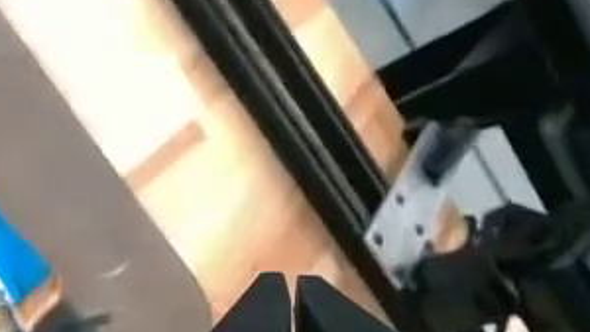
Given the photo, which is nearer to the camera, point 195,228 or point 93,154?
point 93,154

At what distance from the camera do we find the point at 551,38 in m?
0.696

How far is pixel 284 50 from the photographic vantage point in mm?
471

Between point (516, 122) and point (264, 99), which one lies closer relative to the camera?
point (264, 99)

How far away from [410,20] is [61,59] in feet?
8.530

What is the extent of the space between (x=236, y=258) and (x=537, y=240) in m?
0.194

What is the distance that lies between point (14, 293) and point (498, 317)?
330 mm

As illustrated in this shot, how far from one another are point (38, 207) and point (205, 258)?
0.120m

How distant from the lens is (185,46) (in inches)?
16.52

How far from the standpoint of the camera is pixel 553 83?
0.725 meters

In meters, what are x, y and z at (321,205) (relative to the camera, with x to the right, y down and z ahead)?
(0.018, 0.028, 0.458)

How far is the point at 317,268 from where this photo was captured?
0.442 m

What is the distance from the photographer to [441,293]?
0.462 metres

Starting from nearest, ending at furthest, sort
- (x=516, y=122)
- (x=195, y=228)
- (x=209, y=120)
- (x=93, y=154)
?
1. (x=93, y=154)
2. (x=195, y=228)
3. (x=209, y=120)
4. (x=516, y=122)

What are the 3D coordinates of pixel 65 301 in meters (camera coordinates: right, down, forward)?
(-0.109, 0.064, 0.291)

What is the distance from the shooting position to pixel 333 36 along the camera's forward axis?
55.7 centimetres

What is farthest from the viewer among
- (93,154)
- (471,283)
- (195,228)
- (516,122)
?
(516,122)

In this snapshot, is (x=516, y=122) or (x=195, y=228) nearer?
(x=195, y=228)

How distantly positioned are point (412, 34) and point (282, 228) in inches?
97.43

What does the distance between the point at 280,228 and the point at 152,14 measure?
0.163m

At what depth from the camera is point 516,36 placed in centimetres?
75.8

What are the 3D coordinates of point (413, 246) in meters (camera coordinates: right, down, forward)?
(0.090, 0.062, 0.498)

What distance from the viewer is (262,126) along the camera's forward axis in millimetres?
443
